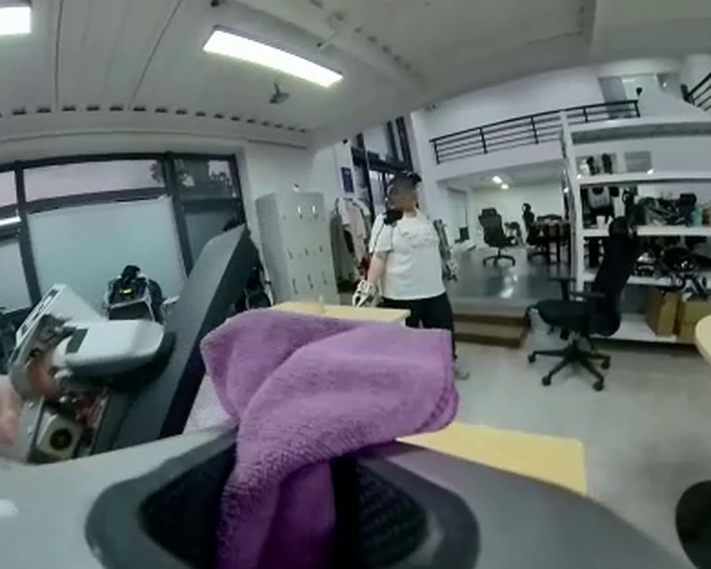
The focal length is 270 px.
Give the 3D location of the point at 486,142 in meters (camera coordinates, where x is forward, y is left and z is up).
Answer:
(7.437, -3.846, 3.977)

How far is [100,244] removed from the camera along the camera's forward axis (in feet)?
6.623

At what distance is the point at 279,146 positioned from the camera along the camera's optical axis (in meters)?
3.589

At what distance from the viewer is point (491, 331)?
8.836 feet

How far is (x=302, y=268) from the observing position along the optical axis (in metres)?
3.327

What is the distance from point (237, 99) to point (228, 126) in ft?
1.526

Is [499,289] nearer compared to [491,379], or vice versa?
[491,379]

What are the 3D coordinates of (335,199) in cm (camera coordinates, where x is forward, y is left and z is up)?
(455.8, 30.2, 143.7)

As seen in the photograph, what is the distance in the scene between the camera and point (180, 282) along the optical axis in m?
2.745

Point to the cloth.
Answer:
[313,437]

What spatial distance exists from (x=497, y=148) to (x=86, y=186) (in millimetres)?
9083

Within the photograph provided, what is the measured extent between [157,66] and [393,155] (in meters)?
6.231

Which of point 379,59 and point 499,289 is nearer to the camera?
point 379,59

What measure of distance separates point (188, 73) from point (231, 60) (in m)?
0.400

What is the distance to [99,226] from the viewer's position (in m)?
2.002

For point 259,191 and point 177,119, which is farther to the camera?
point 259,191

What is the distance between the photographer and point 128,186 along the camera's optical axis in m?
2.243

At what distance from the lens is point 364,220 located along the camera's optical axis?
4.666m
